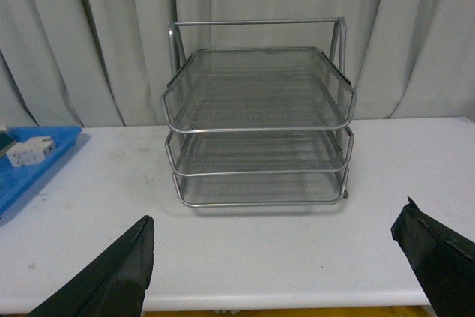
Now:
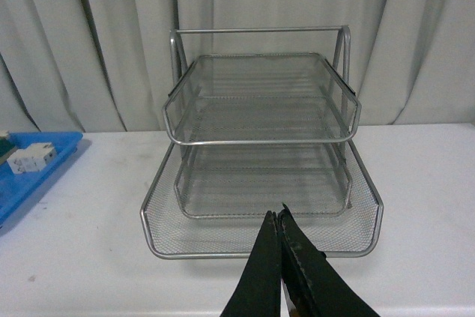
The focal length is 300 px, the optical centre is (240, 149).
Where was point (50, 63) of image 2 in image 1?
[49, 57]
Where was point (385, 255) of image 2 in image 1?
[381, 242]
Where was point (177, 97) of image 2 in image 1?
[175, 88]
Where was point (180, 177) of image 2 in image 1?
[178, 167]
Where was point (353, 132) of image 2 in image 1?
[348, 119]
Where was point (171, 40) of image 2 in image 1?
[170, 32]
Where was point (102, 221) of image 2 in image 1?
[101, 212]
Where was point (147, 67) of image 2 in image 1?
[145, 62]
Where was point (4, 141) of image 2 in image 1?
[3, 135]
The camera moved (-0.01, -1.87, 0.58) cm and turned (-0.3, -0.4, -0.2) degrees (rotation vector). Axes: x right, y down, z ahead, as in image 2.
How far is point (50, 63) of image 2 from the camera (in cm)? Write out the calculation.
Same point in image 1: (49, 57)
Lens distortion: small
With the camera's turn undone = (49, 57) rotated by (0.3, 0.4, 0.2) degrees = (52, 55)
Shift in y = 55 - 63 = -8 px, too small to triangulate
Depth by eye ≈ 65.4 cm
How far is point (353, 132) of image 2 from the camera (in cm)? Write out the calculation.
Same point in image 1: (348, 119)
Lens distortion: small
With the camera's turn undone = (348, 119) rotated by (0.3, 0.4, 0.2) degrees = (351, 118)
Shift in y = 118 - 132 = -14 px
Pixels from centre = 118 - 149 = -31 px
Depth = (focal length × move down - pixels from centre × move ahead) / shift = (300 × (-1.87) - (-31) × 0.58) / (-14) = (-561 - (-17.98)) / (-14) = -543.02 / (-14) = 38.8 cm
